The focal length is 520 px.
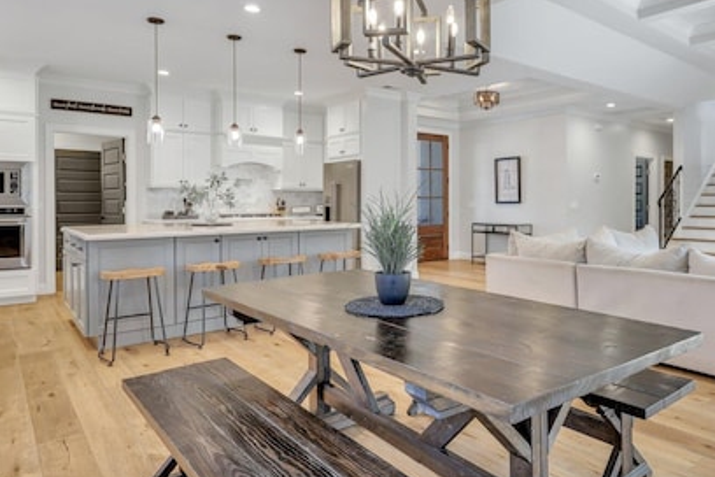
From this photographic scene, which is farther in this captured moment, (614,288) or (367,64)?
(614,288)

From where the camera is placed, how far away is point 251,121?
24.4 feet

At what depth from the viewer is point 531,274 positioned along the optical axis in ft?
14.1

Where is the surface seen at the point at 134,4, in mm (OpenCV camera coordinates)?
(-1654, -1777, 4107)

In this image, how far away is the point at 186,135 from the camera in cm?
715

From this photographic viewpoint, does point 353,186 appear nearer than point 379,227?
No

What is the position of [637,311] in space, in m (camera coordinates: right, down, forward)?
(1.98, 0.52, 3.48)

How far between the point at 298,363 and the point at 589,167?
656cm

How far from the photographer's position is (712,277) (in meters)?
3.06

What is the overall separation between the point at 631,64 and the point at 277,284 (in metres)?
5.05

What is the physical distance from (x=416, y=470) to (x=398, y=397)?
0.82 metres

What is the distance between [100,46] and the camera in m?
5.31

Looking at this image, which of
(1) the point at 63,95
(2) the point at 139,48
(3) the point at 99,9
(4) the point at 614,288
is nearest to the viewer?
(4) the point at 614,288

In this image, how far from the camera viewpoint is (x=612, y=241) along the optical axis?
13.1ft

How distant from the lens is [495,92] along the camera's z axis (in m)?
7.03

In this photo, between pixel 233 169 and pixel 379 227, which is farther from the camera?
pixel 233 169

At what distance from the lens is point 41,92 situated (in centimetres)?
659

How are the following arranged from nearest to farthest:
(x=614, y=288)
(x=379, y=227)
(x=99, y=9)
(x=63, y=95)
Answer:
1. (x=379, y=227)
2. (x=614, y=288)
3. (x=99, y=9)
4. (x=63, y=95)

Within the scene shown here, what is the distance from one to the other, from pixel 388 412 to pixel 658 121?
909 centimetres

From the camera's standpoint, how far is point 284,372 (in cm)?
375

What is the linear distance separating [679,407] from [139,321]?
13.2 ft

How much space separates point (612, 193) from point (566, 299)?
5773 millimetres

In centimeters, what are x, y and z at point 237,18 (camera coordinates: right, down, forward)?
(-96, -181, 433)
